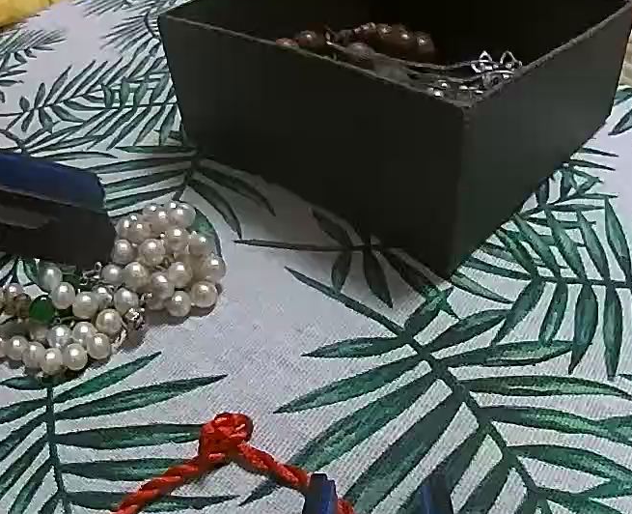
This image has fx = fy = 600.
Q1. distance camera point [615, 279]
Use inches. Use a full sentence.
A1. The estimated depth of point [615, 279] from the camera is 7 inches.

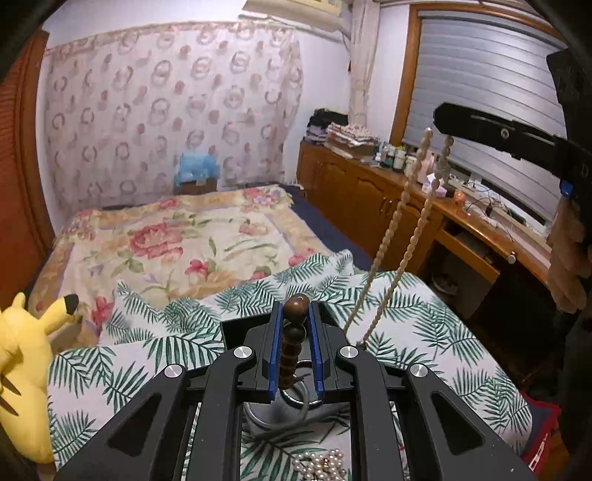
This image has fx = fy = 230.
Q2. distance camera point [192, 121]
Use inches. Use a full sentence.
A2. The estimated depth of point [192, 121] from the camera is 59 inches.

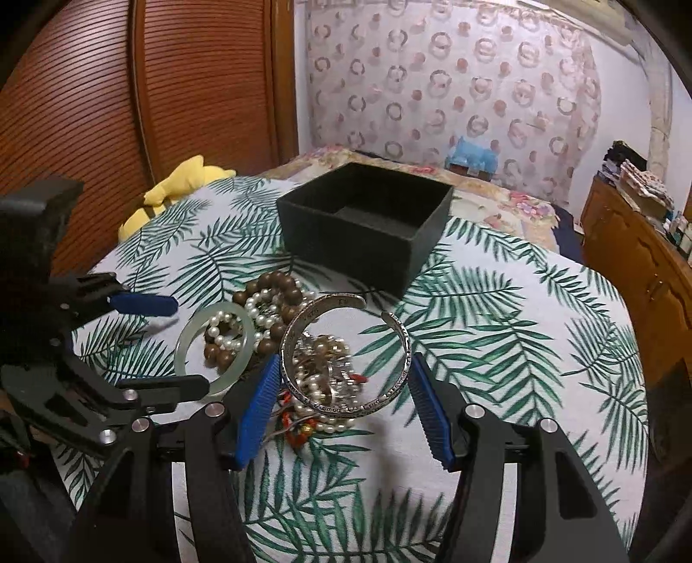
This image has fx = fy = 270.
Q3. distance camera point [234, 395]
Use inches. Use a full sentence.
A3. The estimated depth of point [234, 395] from the camera is 3 inches.

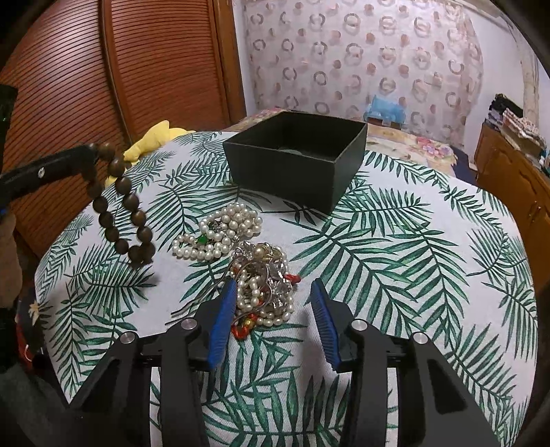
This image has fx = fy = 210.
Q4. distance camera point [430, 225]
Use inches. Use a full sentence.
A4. The estimated depth of point [430, 225] from the camera is 7 inches.

